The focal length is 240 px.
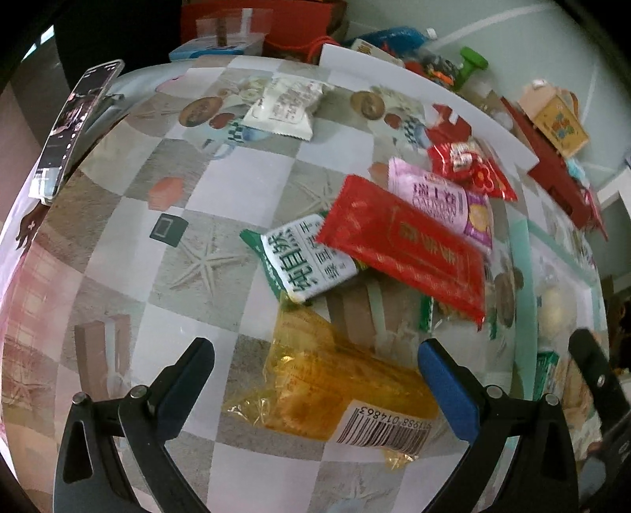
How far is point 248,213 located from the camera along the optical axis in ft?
0.49

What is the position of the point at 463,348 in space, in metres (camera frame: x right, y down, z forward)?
(0.111, 0.057, 0.149)

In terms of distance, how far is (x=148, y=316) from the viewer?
11.8cm

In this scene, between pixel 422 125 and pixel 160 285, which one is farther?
pixel 422 125

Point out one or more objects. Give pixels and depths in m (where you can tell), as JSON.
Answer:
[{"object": "checkered table", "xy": [130, 245], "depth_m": 0.128}, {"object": "long red packet", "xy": [406, 249], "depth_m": 0.123}, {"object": "green-and-white packet", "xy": [303, 261], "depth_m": 0.121}, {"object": "white packet", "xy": [286, 109], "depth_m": 0.173}, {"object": "pink packet", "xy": [445, 205], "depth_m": 0.147}, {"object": "phone", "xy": [75, 126]}]

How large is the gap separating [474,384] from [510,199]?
0.577 ft

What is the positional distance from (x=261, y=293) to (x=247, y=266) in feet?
0.06

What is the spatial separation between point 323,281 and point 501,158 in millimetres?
347

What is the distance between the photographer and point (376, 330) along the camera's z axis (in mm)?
142

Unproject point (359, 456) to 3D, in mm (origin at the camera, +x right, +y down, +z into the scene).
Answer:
(28, 112, 114)

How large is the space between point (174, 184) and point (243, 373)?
0.449ft

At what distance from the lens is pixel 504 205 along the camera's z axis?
220 mm

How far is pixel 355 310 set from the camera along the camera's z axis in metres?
0.14

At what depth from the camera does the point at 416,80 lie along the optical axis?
23.5 cm

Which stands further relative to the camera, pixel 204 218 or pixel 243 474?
pixel 204 218

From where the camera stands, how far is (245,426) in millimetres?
110

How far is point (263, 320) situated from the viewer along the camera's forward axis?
0.431 feet

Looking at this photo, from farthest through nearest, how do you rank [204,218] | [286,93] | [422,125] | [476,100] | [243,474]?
[476,100] > [422,125] > [286,93] > [204,218] > [243,474]
